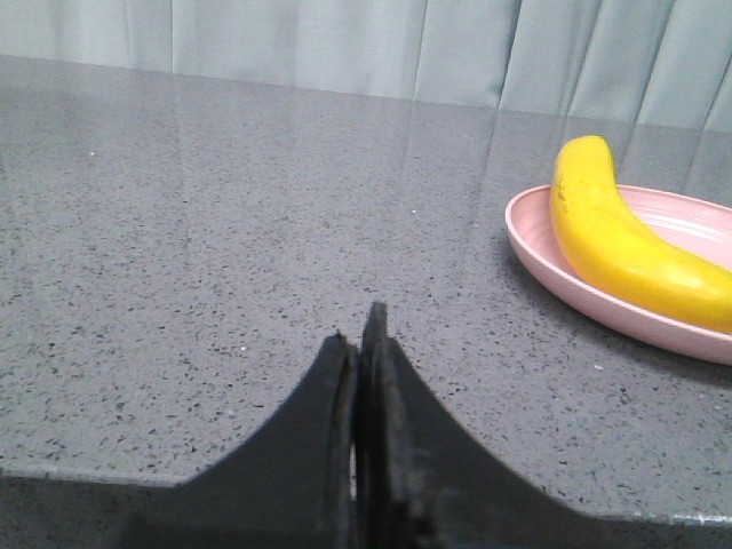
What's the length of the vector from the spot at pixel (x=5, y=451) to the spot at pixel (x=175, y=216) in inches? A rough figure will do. 7 inches
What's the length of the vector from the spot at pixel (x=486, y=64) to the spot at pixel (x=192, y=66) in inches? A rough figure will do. 15 inches
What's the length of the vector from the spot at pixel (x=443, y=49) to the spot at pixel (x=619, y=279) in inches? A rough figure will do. 21 inches
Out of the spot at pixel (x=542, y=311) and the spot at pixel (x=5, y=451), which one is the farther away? The spot at pixel (x=542, y=311)
